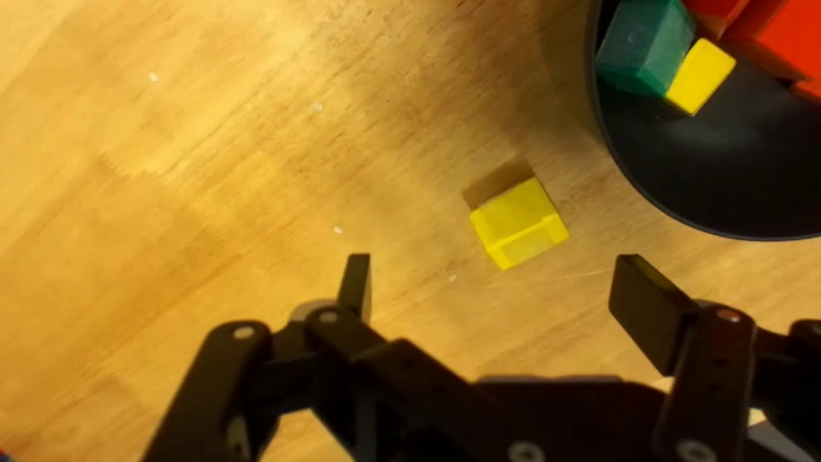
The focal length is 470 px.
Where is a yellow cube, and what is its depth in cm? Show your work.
Pixel: (701, 75)
Opposite edges: (680, 64), (716, 89)
Span in pixels = sqrt((716 - 680)**2 + (89 - 64)**2) = 44 px
Actual span ~ 2.1 cm
Distance = focal length * actual span / span in pixels = 470 * 2.1 / 44 = 22.4 cm
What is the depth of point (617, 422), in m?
0.09
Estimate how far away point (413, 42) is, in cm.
23.8
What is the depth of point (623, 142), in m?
0.22
